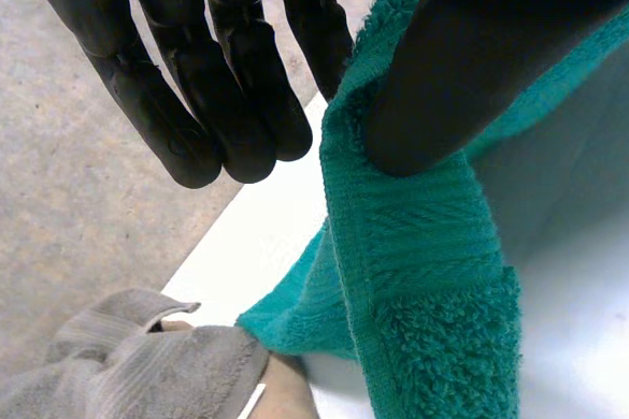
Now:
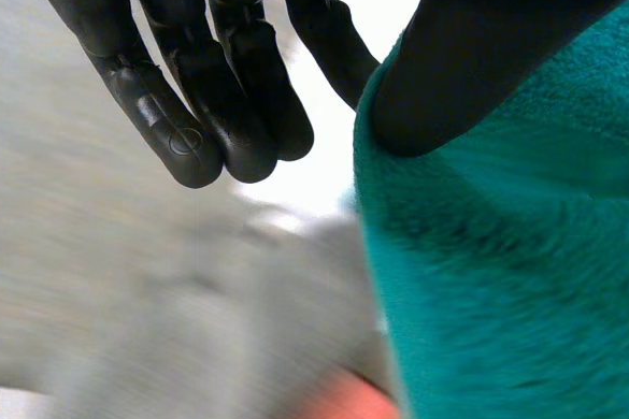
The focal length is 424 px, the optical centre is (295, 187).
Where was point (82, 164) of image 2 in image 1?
[35, 223]
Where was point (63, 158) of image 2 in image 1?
[21, 214]
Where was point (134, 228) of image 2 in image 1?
[63, 291]
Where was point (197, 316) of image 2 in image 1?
[79, 383]
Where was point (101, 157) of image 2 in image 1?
[55, 220]
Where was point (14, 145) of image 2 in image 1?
out of view
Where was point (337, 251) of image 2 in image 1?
[206, 355]
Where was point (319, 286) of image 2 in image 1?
[181, 380]
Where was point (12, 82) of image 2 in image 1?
[1, 141]
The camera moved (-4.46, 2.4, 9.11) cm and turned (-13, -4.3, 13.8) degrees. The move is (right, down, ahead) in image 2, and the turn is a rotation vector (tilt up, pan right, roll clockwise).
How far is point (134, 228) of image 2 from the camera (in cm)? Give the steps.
Same point in image 1: (63, 291)
Lens distortion: small
With the camera's turn undone = (63, 291) rotated by (13, 4.3, -13.8) degrees = (129, 236)
Disparity in y = 236 - 228 = 8 px, too small to triangulate
Estimated depth ~ 57.7 cm
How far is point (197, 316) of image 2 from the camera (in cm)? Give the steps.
Same point in image 1: (79, 383)
Lens distortion: small
With the camera's turn undone = (79, 383) rotated by (13, 4.3, -13.8) degrees = (169, 309)
Disparity in x = 169 - 197 = -28 px
Pixels from centre = 169 - 295 = -126 px
Depth = (focal length * move right - pixels from centre * move ahead) / disparity = (424 * (-4.46) - (-126) * 9.11) / (-28) = (-1891.04 - (-1147.86)) / (-28) = -743.18 / (-28) = 26.5 cm
